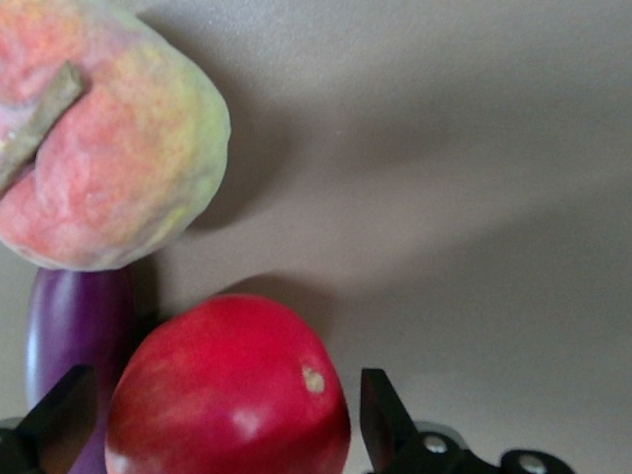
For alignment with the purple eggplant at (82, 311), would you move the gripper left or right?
Left.
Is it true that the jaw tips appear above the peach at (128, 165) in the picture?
No.
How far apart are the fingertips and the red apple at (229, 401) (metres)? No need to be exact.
0.05 metres.
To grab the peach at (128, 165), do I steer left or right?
Left.
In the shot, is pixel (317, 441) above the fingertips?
No.
